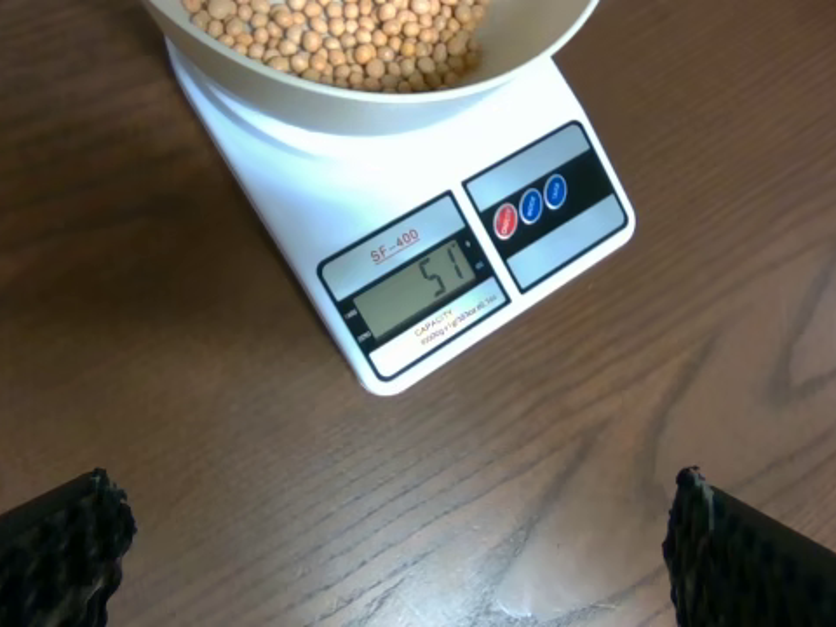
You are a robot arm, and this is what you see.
In the pointing direction, the distance still to close between the jaws and the scale at (439, 220) is one hundred sixty-one millimetres.
In its own frame, the gripper should go toward the scale at (439, 220) by sixteen millimetres right and three millimetres up.
